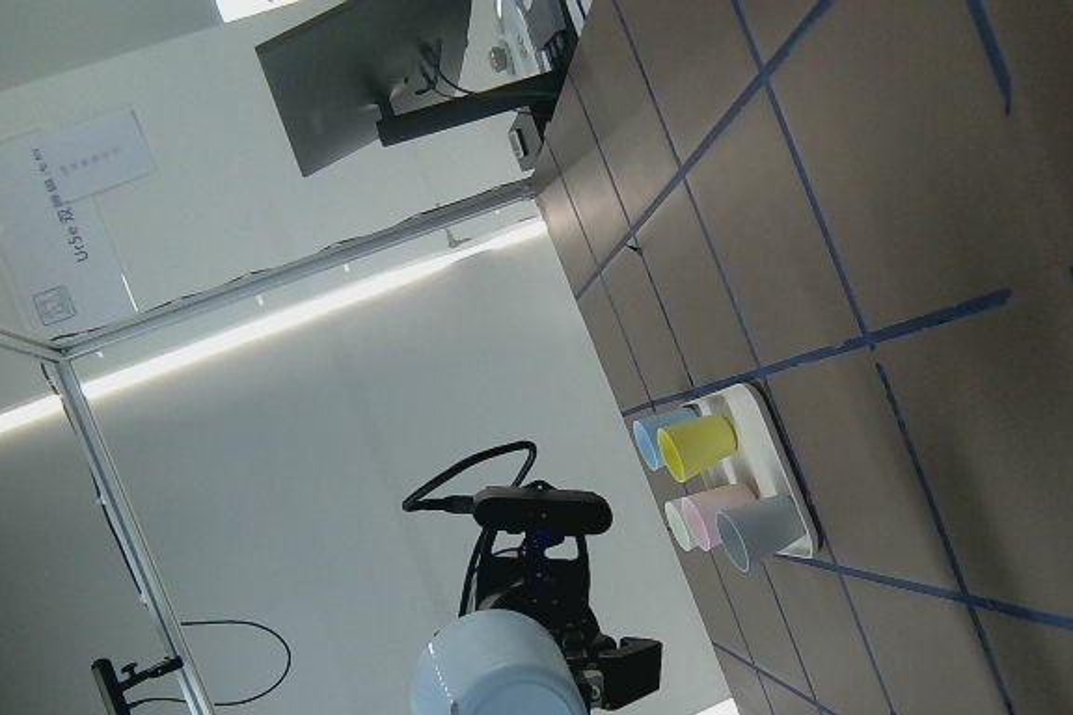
depth reading for the IKEA cup at (697, 507) - 112.6 centimeters
the yellow cup at (693, 445) - width - 6.5 centimeters
the yellow cup at (693, 445) major axis length - 10.1 centimeters
